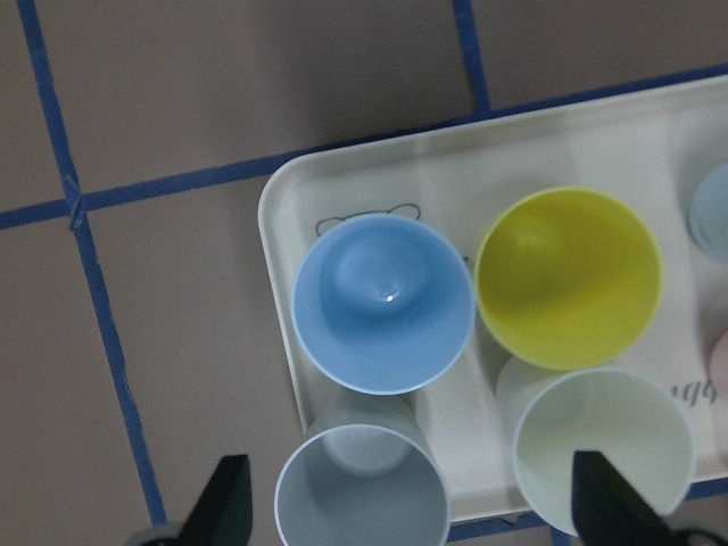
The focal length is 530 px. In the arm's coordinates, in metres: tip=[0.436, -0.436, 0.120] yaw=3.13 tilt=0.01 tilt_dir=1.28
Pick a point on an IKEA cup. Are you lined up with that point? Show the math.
IKEA cup: at (382, 300)
Where the gripper would land: (398, 402)
Gap right in the image ~ -0.004 m
Gap up in the image ~ 0.029 m
Image right, in the arm's axes = (cos(yaw), sin(yaw)) = (cos(3.13), sin(3.13)) = (-1.000, 0.012)
Image up, in the arm's axes = (-sin(yaw), cos(yaw)) = (-0.012, -1.000)
Move = gap right * image right + gap up * image up = -0.004 * (-1.000, 0.012) + 0.029 * (-0.012, -1.000) = (0.004, -0.029) m
Goal = tip + move = (0.436, -0.436) + (0.004, -0.029) = (0.440, -0.465) m
Length of the move = sqrt(0.004**2 + (-0.029)**2) = 0.029 m
Lined up (within 0.02 m)? 0.029 >= 0.02, so no
